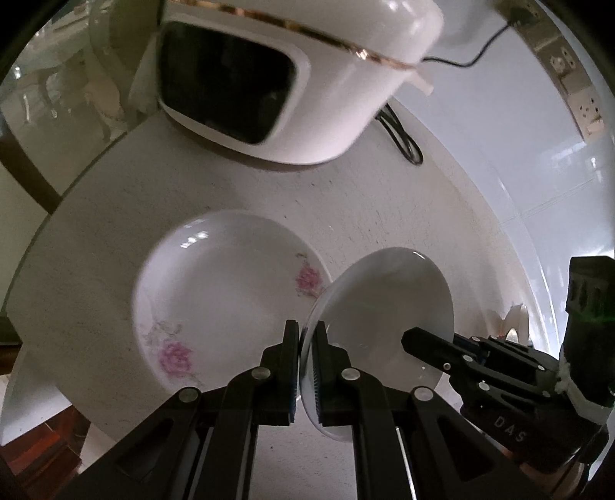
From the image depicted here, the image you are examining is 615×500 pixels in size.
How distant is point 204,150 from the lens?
21.2 cm

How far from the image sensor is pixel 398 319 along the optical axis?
140 mm

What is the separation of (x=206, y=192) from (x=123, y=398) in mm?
206

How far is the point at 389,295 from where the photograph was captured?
0.139 metres

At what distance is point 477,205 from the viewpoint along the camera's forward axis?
393 mm

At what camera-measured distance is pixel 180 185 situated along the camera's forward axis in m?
0.196

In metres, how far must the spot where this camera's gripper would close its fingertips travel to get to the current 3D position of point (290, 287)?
0.071

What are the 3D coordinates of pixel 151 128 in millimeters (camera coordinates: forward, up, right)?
(193, 150, -171)

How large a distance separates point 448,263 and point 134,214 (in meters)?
0.404

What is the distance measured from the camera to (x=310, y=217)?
238mm

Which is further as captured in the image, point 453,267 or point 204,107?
point 453,267

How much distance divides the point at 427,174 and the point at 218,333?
0.391 m

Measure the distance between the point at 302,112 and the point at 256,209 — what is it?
0.109m

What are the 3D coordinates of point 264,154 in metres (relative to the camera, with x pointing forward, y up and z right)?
(0.170, 0.084, -0.031)

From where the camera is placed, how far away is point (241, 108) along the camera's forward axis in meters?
0.129

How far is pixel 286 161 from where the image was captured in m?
0.177

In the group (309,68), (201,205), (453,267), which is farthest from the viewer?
(453,267)

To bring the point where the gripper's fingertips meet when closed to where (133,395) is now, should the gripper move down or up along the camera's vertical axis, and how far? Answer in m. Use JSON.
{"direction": "down", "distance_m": 0.078}

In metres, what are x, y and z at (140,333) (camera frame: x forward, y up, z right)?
(0.131, -0.049, -0.113)

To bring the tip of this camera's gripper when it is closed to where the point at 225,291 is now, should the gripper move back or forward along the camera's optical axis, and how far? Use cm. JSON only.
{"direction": "forward", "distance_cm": 5.1}

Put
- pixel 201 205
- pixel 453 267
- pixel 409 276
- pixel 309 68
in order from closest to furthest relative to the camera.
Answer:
pixel 309 68, pixel 409 276, pixel 201 205, pixel 453 267

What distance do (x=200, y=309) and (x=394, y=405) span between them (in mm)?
154

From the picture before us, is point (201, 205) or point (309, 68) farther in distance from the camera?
point (201, 205)

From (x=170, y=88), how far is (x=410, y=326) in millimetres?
243

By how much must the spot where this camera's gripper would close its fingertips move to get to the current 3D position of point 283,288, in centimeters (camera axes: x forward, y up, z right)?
(6.8, 1.4, -1.8)

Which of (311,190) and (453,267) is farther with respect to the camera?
(453,267)

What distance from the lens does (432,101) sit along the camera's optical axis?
0.964 ft
